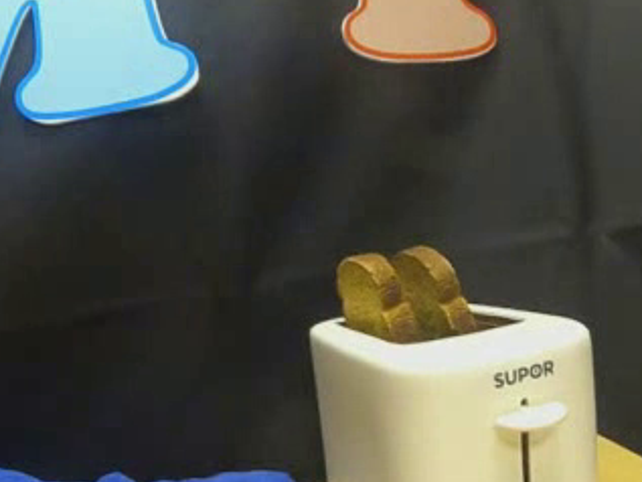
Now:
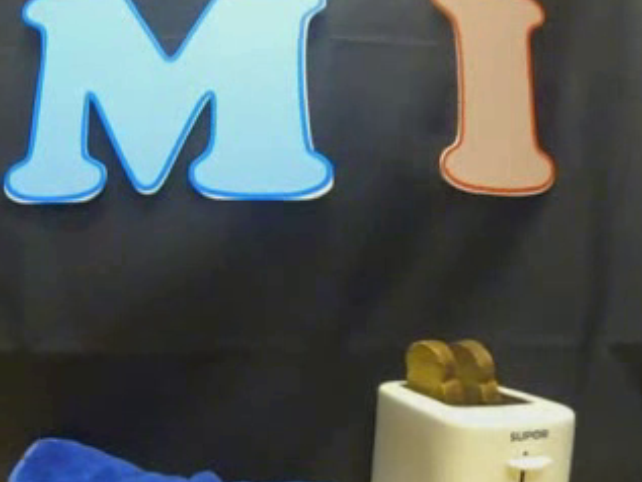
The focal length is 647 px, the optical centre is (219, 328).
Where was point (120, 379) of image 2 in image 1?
out of view
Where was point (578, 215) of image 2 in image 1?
[535, 78]
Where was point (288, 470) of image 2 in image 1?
[223, 456]
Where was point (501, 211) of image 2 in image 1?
[435, 84]
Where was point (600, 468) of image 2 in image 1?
[632, 390]
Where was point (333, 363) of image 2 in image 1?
[249, 307]
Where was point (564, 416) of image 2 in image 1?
[572, 334]
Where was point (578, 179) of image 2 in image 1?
[525, 36]
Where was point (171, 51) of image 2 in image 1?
out of view
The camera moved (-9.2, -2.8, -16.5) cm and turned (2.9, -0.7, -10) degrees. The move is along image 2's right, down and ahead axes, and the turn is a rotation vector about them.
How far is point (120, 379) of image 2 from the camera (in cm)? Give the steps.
Match in image 1: out of view, so can't triangulate
Depth by eye ≈ 68.6 cm
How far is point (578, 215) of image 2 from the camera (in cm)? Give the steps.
Match in image 1: (535, 78)
Lens distortion: too large to triangulate
Depth by eye ≈ 69.4 cm
